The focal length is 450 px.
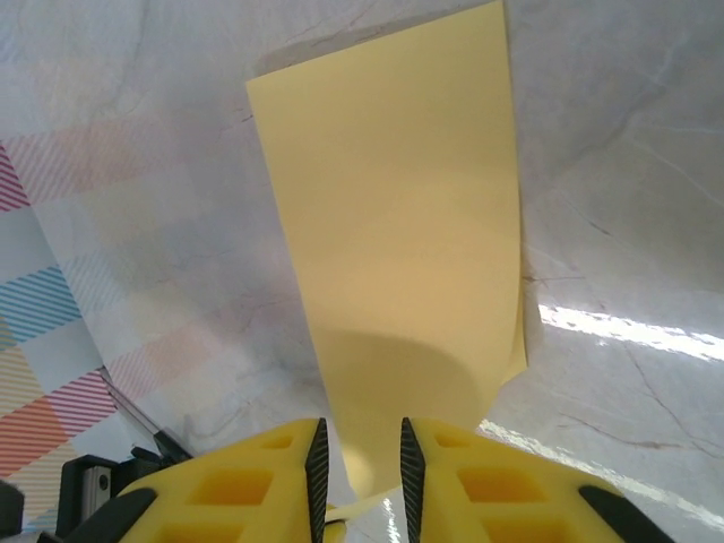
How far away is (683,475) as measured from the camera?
4.53 inches

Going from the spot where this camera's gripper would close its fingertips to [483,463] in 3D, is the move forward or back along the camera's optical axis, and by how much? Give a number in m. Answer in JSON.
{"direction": "back", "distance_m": 0.024}

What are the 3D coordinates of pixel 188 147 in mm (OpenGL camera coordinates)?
(-85, 63, -223)

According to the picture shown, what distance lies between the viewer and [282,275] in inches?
8.28

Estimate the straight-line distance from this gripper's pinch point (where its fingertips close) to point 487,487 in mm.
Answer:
30

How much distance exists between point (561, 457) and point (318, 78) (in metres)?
0.145

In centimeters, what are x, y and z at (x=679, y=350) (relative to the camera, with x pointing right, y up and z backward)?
(7.6, -1.8, -10.4)

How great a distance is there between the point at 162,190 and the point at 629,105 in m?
0.245

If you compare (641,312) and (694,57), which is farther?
(641,312)

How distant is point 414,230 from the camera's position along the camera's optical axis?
5.60 inches

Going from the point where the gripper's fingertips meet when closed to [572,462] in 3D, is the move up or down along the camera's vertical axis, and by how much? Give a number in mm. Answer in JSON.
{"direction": "down", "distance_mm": 24}

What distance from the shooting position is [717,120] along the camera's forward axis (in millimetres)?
83

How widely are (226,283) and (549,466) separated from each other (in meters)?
0.215

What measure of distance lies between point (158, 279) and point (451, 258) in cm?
26.3

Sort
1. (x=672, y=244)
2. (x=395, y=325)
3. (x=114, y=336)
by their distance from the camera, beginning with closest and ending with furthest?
(x=672, y=244), (x=395, y=325), (x=114, y=336)

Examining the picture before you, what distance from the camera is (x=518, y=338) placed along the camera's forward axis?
13.3 centimetres

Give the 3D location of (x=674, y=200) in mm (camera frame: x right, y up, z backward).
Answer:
(67, 15, -93)

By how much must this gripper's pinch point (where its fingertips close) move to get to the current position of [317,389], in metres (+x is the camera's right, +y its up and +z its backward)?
(-0.022, -0.026, -0.138)

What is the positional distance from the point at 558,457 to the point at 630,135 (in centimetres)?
10.0

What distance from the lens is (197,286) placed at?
0.286 metres

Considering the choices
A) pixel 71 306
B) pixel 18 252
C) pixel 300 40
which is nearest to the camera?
pixel 300 40

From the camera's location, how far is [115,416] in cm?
71.2

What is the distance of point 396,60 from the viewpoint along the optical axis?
12.4 centimetres

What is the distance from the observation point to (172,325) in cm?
35.1

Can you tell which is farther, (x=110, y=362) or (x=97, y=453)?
(x=97, y=453)

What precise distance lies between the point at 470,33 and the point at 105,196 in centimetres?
32.1
